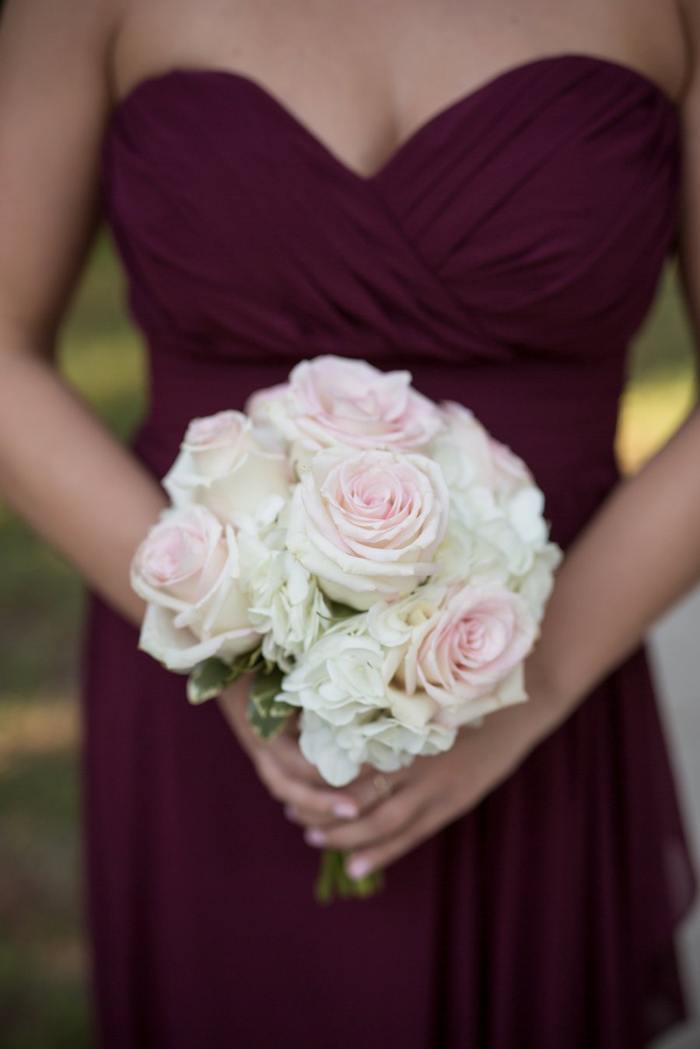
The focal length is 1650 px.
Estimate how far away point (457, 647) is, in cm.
79.1
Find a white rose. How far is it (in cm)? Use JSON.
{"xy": [191, 590], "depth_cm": 81.5}
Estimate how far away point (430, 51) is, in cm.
95.3
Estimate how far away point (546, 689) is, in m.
0.946
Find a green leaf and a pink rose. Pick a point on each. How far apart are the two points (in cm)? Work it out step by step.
Green leaf: pixel (219, 674), depth: about 84.0 cm
Pink rose: pixel (348, 407), depth: about 82.5 cm
Gap in the image plane: about 15.0 cm
Depth gap = 84.0 - 82.5 = 1.5 cm
Straight-line distance = sqrt(gap in the image plane^2 + depth gap^2) = sqrt(15.0^2 + 1.5^2) = 15.1 cm
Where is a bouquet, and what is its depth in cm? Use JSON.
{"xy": [350, 569], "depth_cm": 75.8}
